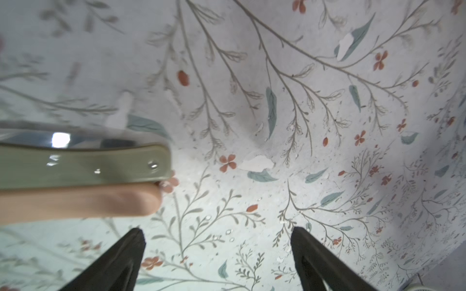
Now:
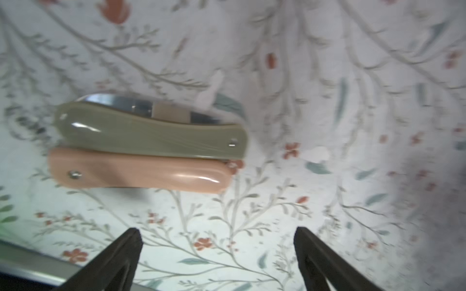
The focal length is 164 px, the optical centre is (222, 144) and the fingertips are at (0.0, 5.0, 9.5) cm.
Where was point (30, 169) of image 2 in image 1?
out of view
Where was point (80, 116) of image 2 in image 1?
out of view
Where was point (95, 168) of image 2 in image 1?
out of view
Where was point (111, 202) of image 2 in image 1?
[33, 235]
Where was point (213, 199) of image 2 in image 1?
[152, 219]
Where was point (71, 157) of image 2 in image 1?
out of view
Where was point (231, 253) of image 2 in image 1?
[186, 268]
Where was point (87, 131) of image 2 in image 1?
out of view
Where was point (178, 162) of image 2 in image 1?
[97, 190]
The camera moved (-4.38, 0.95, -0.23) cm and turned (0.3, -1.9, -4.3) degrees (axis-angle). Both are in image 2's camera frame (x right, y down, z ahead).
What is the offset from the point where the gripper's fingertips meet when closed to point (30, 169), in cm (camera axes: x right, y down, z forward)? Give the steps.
In image 1: out of view, so can't triangulate
Depth ≈ 8.7 cm
Right of the camera = (x − centre x) × depth ÷ focal length = (30 − 222) × 8.7 ÷ 164 = -10.2 cm
Down from the camera = (y − centre y) × depth ÷ focal length = (169 − 144) × 8.7 ÷ 164 = 1.3 cm
Offset = (right, down, depth) − fingertips = (-10.2, 1.3, 8.7) − (0.0, 5.0, 9.5) = (-10.2, -3.7, -0.8) cm
Would the fingertips close on that exact spot? no
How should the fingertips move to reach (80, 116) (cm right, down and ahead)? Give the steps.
In image 1: out of view, so can't triangulate
Depth ≈ 7.6 cm
Right of the camera = (x − centre x) × depth ÷ focal length = (80 − 222) × 7.6 ÷ 164 = -6.6 cm
Down from the camera = (y − centre y) × depth ÷ focal length = (116 − 144) × 7.6 ÷ 164 = -1.3 cm
Offset = (right, down, depth) − fingertips = (-6.6, -1.3, 7.6) − (0.0, 5.0, 9.5) = (-6.6, -6.3, -1.9) cm
Would the fingertips close on that exact spot? no
